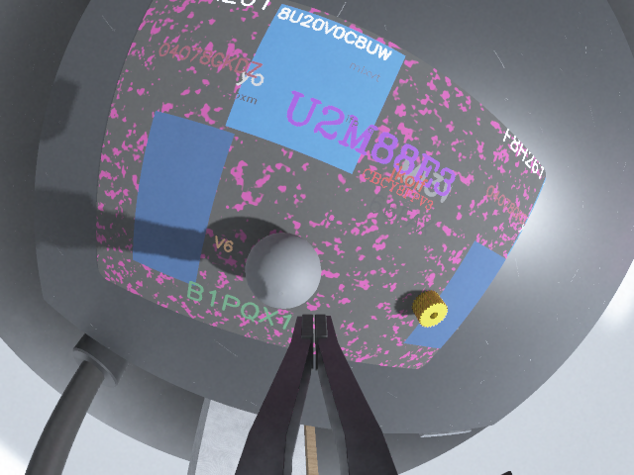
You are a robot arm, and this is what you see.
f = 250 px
> Checking: how far is the spot at pixel column 421, row 181 from my camera right now? Round it.
17 centimetres
> Estimate the distance that separates the ball near column 282, row 270 and the gear near column 429, row 306. Round it.
14 centimetres
> Depth reading at the gear near column 429, row 306? Round it.
20 centimetres
> For this photo, is the spot at pixel column 489, row 150 or the spot at pixel column 553, row 274 closer to the camera?
The spot at pixel column 489, row 150
> Can you tell me which is farther away, the spot at pixel column 335, row 87 or the spot at pixel column 384, row 292?
The spot at pixel column 384, row 292
> Give the depth of the ball near column 282, row 270 relative to the camera. Round it.
14 centimetres
> I'm wondering how far the spot at pixel column 335, row 87 is from the spot at pixel column 384, row 292. Round it.
17 centimetres
> Find the distance between the spot at pixel column 102, row 189 and the spot at pixel column 421, row 181. Round it.
26 centimetres
